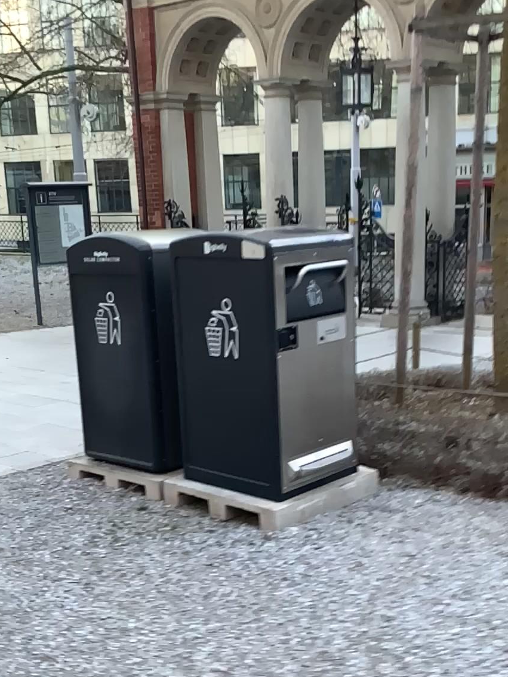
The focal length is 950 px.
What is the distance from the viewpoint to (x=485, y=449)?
473cm

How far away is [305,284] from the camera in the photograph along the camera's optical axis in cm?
443

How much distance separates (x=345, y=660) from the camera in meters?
3.11

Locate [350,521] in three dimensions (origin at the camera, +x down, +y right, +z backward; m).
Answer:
(0.87, 0.46, -4.44)

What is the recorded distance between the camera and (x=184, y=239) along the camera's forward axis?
473 centimetres

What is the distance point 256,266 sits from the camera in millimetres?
4308

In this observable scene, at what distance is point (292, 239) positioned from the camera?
14.5ft

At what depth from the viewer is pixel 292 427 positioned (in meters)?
4.46

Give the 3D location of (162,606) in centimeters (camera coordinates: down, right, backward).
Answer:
(103, -35, -360)

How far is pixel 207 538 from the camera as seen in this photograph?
4311 millimetres

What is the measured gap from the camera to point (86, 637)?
11.0 feet

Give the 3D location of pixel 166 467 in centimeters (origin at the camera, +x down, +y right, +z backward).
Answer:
(68, -46, -497)
